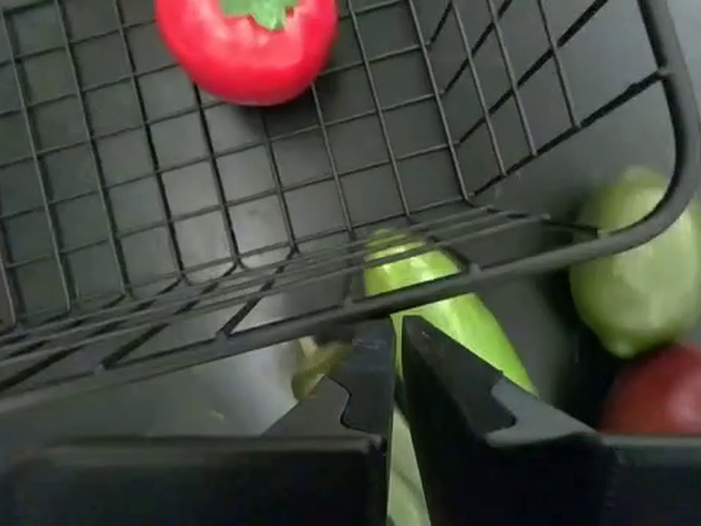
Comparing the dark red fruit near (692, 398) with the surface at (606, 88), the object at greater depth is the surface at (606, 88).
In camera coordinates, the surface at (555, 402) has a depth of 22 cm.
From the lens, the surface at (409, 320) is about 10 cm away.
